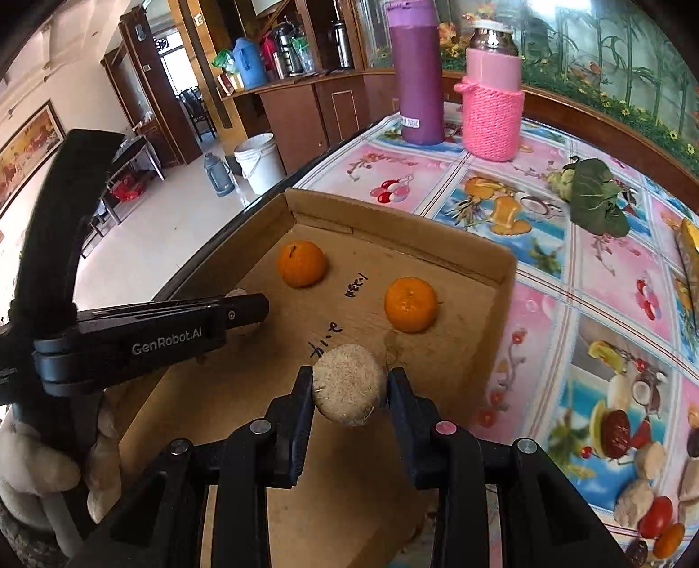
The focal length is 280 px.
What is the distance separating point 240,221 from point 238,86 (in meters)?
1.680

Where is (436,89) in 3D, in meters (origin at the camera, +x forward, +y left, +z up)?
(0.280, -0.111, 0.254)

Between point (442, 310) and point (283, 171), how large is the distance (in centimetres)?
185.6

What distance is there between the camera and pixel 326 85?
1080 millimetres

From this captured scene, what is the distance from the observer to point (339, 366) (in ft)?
0.372

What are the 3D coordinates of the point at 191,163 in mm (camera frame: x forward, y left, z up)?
(2840, 1978, 1562)

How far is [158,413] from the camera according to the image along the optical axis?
0.517 ft

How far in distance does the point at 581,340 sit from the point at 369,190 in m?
0.243

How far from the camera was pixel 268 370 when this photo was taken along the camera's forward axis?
6.62 inches

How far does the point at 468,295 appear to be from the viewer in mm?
178

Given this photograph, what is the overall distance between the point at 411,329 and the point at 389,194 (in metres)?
0.164

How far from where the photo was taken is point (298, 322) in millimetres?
187

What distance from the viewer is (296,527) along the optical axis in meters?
0.104

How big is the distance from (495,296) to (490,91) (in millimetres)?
237

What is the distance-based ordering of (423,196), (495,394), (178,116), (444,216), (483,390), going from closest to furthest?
1. (483,390)
2. (495,394)
3. (444,216)
4. (423,196)
5. (178,116)

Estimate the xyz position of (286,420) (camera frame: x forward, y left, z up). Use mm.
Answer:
(79, 20, -43)

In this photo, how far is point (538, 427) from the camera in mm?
118

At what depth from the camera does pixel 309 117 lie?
48.82 inches

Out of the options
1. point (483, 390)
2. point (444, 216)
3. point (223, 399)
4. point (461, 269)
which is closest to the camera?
point (483, 390)

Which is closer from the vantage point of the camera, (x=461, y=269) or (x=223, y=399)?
(x=223, y=399)

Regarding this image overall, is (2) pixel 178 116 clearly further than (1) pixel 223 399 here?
Yes

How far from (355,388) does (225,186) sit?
2.190 metres

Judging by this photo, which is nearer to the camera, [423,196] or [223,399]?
[223,399]
